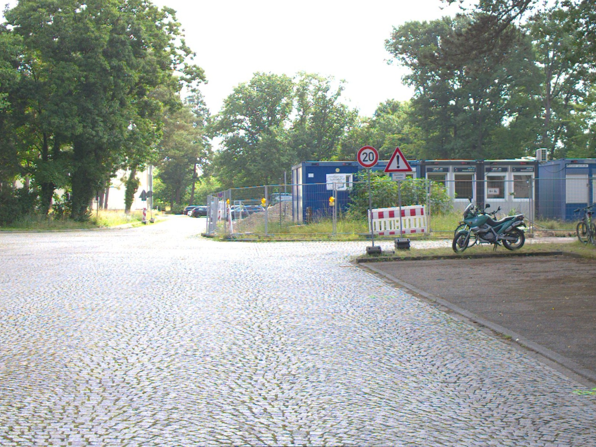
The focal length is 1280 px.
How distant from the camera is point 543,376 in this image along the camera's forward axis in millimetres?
11985

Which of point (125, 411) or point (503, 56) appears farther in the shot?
point (503, 56)

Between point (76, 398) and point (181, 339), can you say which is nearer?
point (76, 398)

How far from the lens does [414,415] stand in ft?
31.5

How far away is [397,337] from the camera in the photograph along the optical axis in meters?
15.1

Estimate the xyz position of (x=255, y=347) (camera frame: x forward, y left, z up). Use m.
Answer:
(13.71, 0.46, -1.32)

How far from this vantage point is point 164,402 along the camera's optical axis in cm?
967

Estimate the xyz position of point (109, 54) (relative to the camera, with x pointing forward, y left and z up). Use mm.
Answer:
(78897, 11686, 10366)

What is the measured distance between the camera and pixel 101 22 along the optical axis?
79847 mm

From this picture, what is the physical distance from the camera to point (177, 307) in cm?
1875

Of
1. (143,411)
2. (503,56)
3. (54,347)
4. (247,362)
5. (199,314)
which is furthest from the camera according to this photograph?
(503,56)

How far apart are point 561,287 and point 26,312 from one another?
32.7ft

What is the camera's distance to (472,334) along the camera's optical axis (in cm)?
1567

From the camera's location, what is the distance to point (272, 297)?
2091 centimetres

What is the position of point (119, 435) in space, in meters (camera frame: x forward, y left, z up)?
(8.25, 1.15, -1.36)

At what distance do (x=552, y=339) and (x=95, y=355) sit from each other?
5576mm

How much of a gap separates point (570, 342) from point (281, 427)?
21.3 feet

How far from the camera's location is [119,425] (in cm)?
870

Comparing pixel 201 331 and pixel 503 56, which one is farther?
pixel 503 56

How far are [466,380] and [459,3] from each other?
98.3ft

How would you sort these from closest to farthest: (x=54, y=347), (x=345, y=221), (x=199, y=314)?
(x=54, y=347) < (x=199, y=314) < (x=345, y=221)

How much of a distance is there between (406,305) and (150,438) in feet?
39.1

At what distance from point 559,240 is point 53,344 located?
30.3m
